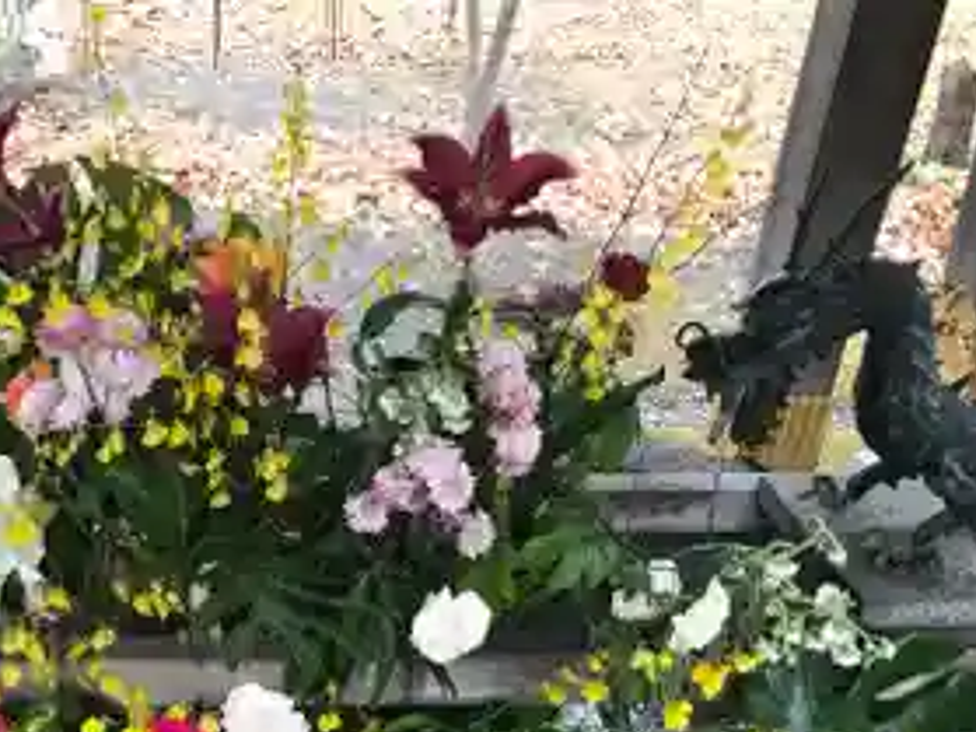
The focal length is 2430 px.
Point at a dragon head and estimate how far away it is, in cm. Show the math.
Location: (795, 334)
Edge pixels: (708, 390), (914, 267)
Apparent size = √((914 - 708)² + (390 - 267)²) = 240 px
Physical size ≈ 19.6 cm
Depth = focal length × physical size / apparent size = 2430 × 19.6 / 240 = 198.4 cm
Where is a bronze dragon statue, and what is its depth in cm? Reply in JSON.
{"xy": [879, 401], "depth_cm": 201.2}
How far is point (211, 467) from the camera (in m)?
1.884
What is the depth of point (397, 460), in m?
1.845
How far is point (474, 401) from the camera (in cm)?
186.4
